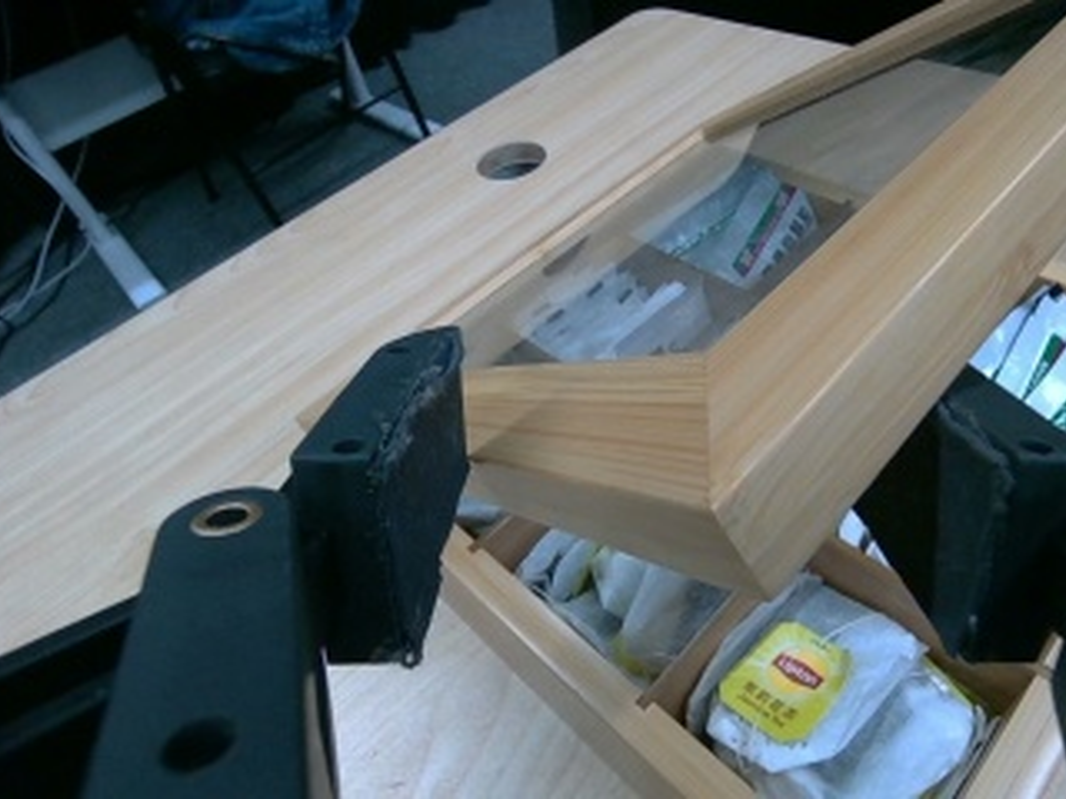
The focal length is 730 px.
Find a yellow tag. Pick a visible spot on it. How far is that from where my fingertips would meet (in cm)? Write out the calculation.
Where the fingertips would meet: pixel (638, 368), depth ≈ 10.8 cm
Yellow tag: pixel (781, 690), depth ≈ 19.1 cm
Forward = object depth - fingertip depth = 19.1 - 10.8 = 8.3 cm
Right of the fingertips ≈ 4.1 cm
Down from the fingertips ≈ 8.2 cm
Straight-line distance = sqrt(forward^2 + right^2 + down^2) = sqrt(8.3^2 + 4.1^2 + 8.2^2) = 12.4 cm
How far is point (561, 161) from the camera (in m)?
0.501
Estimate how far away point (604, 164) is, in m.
0.489
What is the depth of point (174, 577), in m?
0.064
